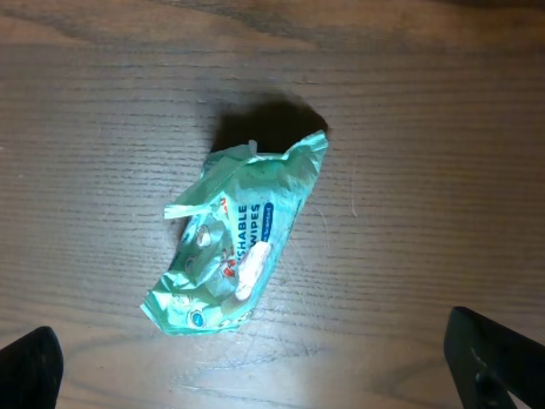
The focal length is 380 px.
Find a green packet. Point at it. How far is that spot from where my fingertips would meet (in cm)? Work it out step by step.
Where the fingertips would meet: at (239, 350), depth ≈ 9.5 cm
Green packet: at (242, 201), depth ≈ 15.6 cm
Ahead = object depth - fingertip depth = 15.6 - 9.5 = 6.1 cm
Right of the fingertips ≈ 0.1 cm
Down from the fingertips ≈ -3.8 cm
Straight-line distance = sqrt(ahead^2 + right^2 + down^2) = sqrt(6.1^2 + 0.1^2 + (-3.8)^2) = 7.2 cm
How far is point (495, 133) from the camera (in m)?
0.178
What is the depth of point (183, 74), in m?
0.178
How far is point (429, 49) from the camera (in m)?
0.164
